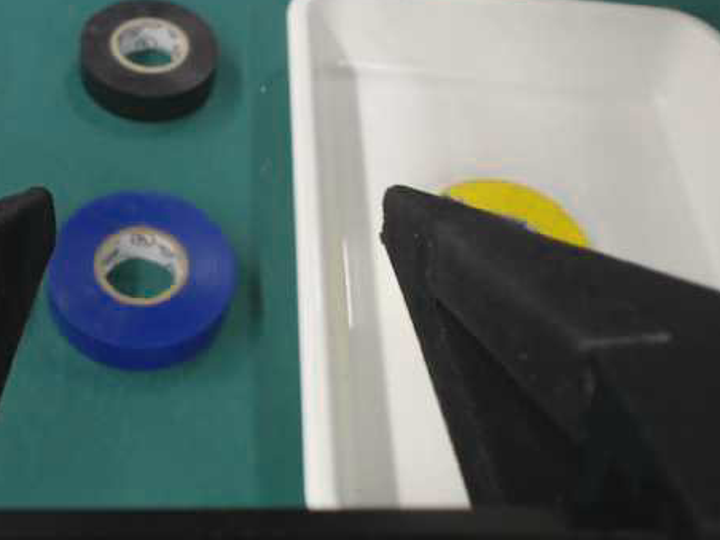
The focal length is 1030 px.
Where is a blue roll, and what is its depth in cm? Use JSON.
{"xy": [136, 333], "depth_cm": 38.4}
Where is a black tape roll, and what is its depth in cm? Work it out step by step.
Position in the image: (128, 86)
Opposite edges: (82, 59), (215, 59)
Size in pixels = 215 - 82 = 133 px
Real size ≈ 6.2 cm
Distance from the camera = focal length × real size / size in pixels = 1030 × 6.2 / 133 = 48.0 cm
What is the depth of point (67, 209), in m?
0.438
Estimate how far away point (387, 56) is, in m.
0.513
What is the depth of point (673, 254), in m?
0.467
